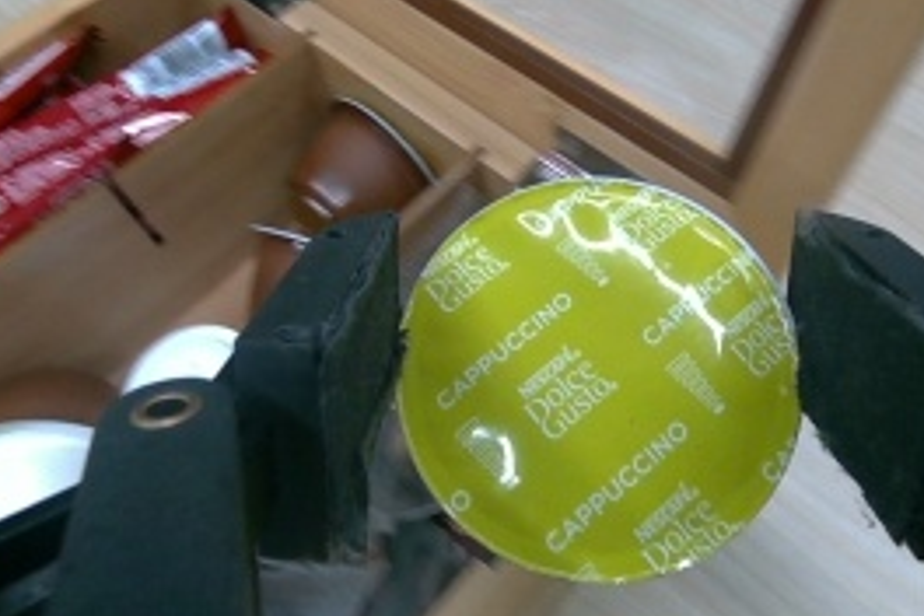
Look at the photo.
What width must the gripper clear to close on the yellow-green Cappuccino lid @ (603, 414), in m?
Around 0.045 m.
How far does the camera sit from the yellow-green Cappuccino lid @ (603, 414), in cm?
Around 8.2 cm.
